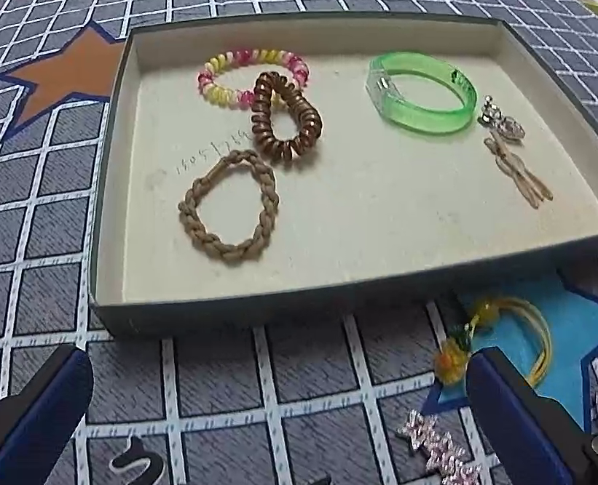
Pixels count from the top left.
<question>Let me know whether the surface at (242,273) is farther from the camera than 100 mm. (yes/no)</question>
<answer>yes</answer>
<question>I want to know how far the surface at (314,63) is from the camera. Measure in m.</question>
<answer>0.297 m</answer>
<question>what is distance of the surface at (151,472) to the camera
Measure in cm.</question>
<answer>15.0 cm</answer>
